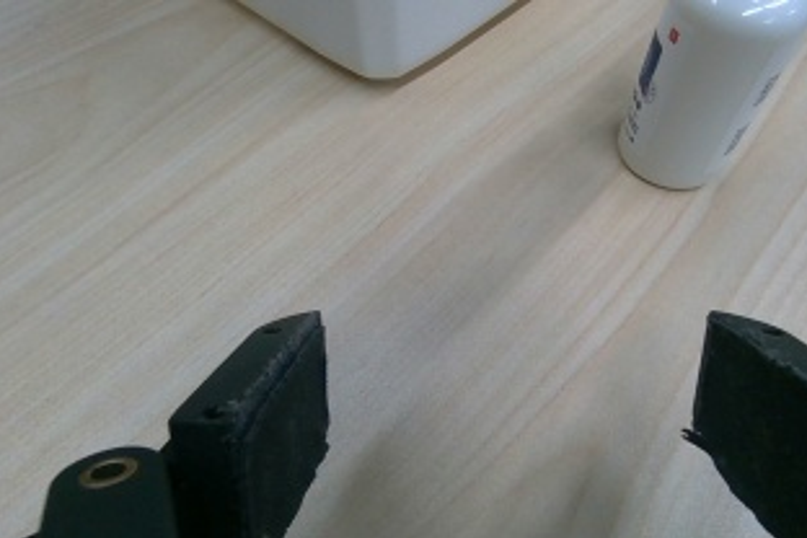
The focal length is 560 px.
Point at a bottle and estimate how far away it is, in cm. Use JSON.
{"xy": [728, 42], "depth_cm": 11.9}
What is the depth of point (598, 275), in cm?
14.5
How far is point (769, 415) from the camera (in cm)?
7.9
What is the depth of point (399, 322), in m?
0.136
